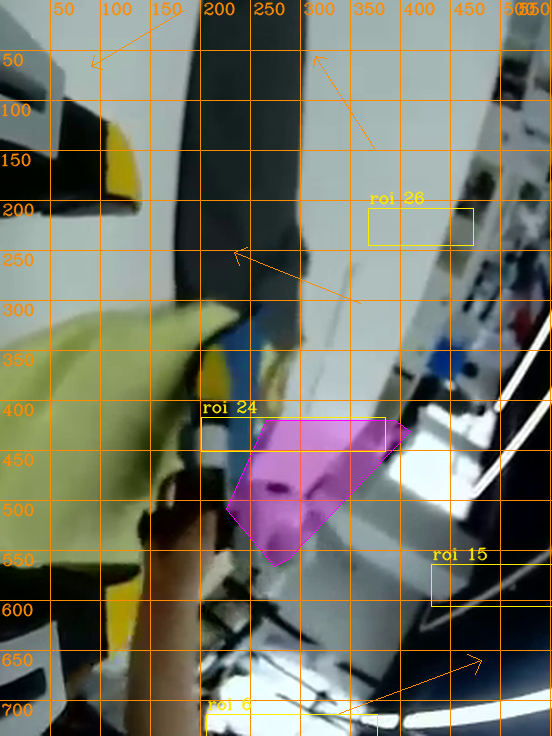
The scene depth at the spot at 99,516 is 28.8 cm.
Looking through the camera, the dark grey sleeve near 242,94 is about 19.1 cm away.
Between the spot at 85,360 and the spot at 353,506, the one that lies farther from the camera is the spot at 353,506.
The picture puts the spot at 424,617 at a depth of 397.6 cm.
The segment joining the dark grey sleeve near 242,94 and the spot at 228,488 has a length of 28.8 cm.
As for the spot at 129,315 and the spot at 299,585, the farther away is the spot at 299,585.
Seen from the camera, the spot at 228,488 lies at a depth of 28.0 cm.
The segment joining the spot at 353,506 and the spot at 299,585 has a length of 130.6 cm.
